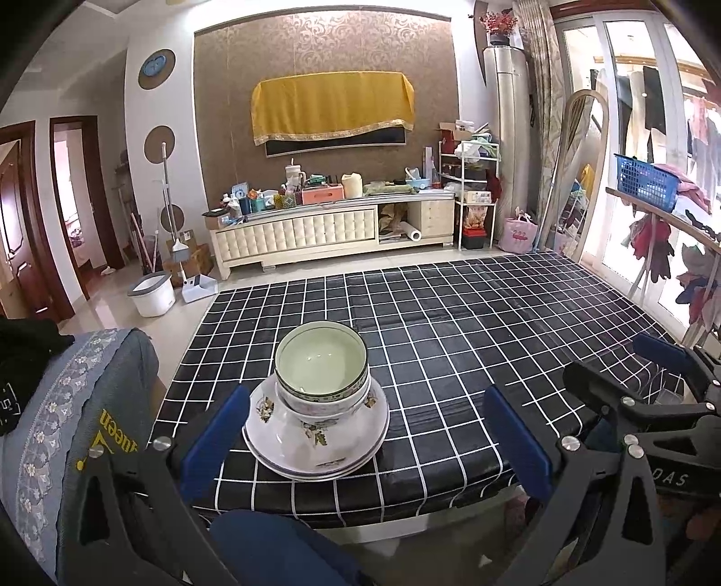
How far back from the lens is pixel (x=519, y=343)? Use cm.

45.9 centimeters

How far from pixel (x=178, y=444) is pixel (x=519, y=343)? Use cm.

52.8 centimeters

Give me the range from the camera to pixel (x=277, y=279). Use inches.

68.0 inches

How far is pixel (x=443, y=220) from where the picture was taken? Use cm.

193.3 centimeters

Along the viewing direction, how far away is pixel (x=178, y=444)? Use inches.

2.7 inches

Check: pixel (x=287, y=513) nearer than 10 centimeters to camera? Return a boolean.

false

